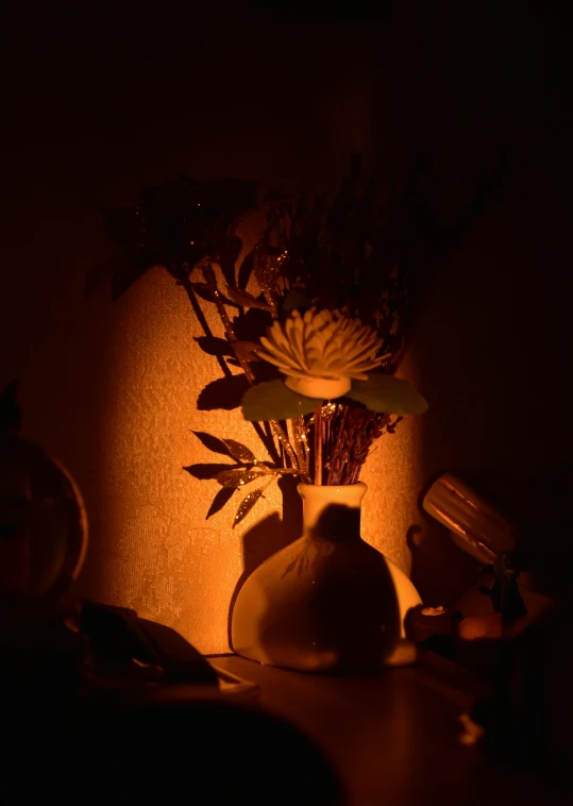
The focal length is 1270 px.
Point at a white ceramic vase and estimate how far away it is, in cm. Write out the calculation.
Pixel: (325, 594)
Opposite edges: (296, 669), (366, 486)
Size in pixels = √((366 - 296)² + (669 - 486)²) = 196 px
True size ≈ 12.7 cm
Depth = focal length × true size / size in pixels = 1270 × 12.7 / 196 = 82.3 cm
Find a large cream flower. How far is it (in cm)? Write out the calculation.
Pixel: (321, 352)
Opposite edges: (257, 350), (381, 358)
Size in pixels = √((381 - 257)² + (358 - 350)²) = 124 px
True size ≈ 7.5 cm
Depth = focal length × true size / size in pixels = 1270 × 7.5 / 124 = 76.8 cm
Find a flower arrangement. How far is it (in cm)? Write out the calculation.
Pixel: (293, 316)
Opposite edges: (246, 182), (351, 482)
Size in pixels = √((351 - 246)² + (482 - 182)²) = 318 px
True size ≈ 21.0 cm
Depth = focal length × true size / size in pixels = 1270 × 21.0 / 318 = 83.9 cm
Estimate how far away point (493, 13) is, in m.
0.971
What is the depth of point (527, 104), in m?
0.974
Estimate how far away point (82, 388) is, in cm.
85.8
